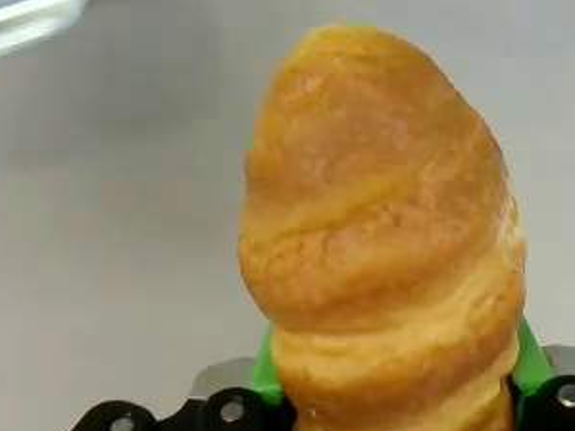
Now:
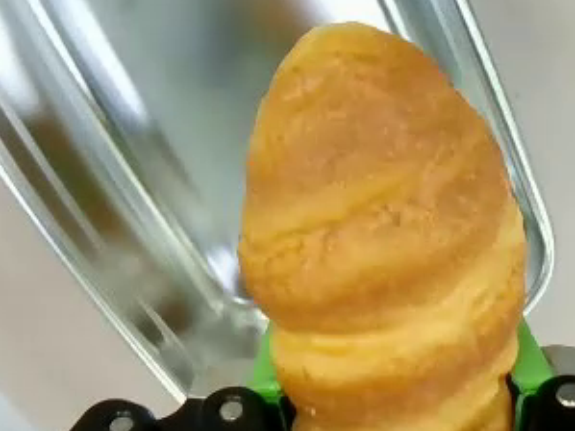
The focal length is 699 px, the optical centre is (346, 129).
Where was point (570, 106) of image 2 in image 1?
out of view
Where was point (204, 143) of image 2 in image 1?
out of view
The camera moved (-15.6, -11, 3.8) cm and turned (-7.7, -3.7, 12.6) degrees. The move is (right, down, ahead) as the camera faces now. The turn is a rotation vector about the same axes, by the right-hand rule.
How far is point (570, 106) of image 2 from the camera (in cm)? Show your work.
Same point in image 1: out of view, so can't triangulate
Depth ≈ 24.6 cm
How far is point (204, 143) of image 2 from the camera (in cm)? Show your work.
Same point in image 1: out of view, so can't triangulate
Depth ≈ 23.0 cm
